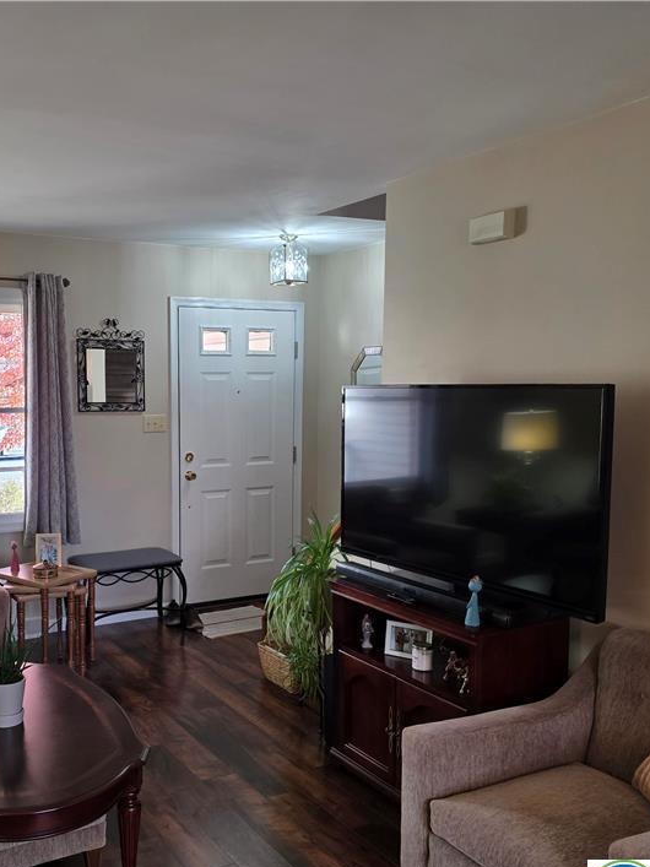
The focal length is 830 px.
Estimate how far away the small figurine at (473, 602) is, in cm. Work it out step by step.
Edge pixels: (474, 575), (472, 629)
Physical span ~ 18.4 cm
Span in the image = sqrt((474 - 472)**2 + (629 - 575)**2) = 54 px
Distance = focal length * physical span / span in the image = 830 * 18.4 / 54 = 282.8 cm
